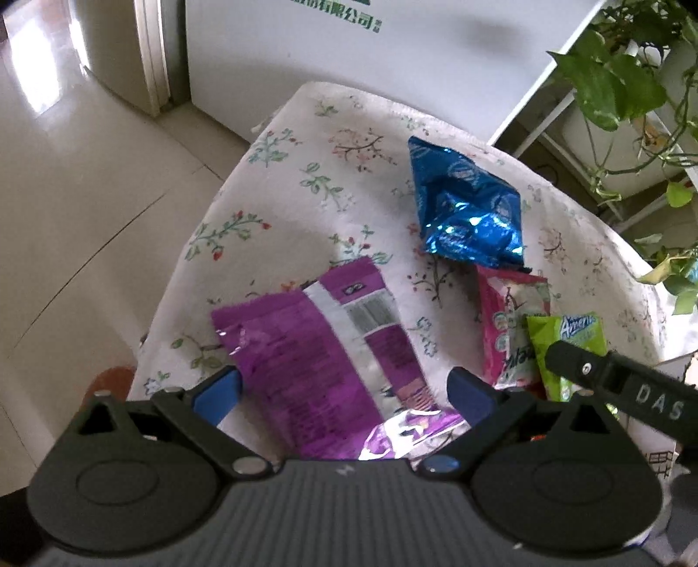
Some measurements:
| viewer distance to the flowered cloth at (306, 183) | 8.3 in |
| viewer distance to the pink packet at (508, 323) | 6.9 in |
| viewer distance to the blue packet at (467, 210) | 6.8 in |
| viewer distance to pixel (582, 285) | 10.0 in |
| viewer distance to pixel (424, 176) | 7.6 in |
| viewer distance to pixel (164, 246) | 18.3 in |
